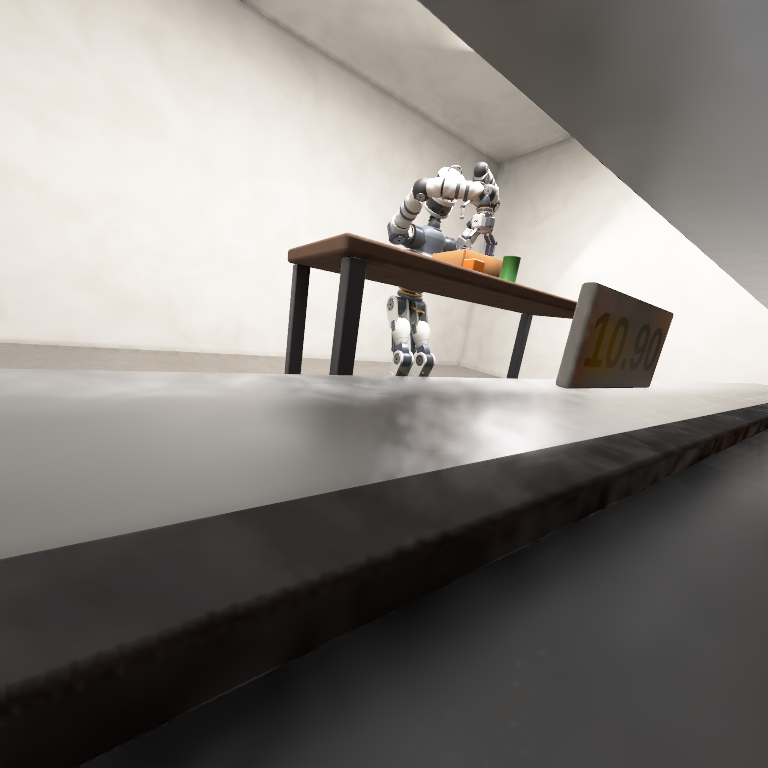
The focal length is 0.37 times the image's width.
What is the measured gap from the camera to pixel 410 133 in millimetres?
3682

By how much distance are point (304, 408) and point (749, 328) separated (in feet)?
12.604

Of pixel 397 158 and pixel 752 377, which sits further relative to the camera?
pixel 397 158

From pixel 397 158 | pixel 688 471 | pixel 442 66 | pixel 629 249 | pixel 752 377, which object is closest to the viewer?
pixel 688 471

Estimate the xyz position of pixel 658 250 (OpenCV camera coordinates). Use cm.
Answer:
(264.4, -128.6, 303.4)

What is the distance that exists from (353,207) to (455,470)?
399.9cm

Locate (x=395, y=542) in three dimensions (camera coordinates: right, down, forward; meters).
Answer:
(0.003, 0.037, 0.074)

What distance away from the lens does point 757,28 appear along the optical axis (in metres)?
0.282

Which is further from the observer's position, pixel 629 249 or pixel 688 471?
pixel 629 249

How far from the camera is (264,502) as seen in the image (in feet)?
0.385

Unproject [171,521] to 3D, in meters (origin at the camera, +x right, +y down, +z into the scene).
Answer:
(-0.068, 0.044, 0.101)

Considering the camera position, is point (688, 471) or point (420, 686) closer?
point (420, 686)

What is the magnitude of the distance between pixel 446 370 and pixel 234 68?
3.709 m

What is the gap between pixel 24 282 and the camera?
2.364 metres

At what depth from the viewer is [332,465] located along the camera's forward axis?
0.500 feet

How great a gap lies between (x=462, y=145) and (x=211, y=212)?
10.702ft

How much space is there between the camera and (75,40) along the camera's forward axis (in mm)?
2201

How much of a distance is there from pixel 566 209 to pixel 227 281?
3908 millimetres

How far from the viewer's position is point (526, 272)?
13.672 feet

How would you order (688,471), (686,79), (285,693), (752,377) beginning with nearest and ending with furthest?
(285,693)
(688,471)
(686,79)
(752,377)

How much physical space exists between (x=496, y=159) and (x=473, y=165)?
437 mm

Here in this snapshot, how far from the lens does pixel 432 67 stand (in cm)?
299.2

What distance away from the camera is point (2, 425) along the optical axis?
14.4cm
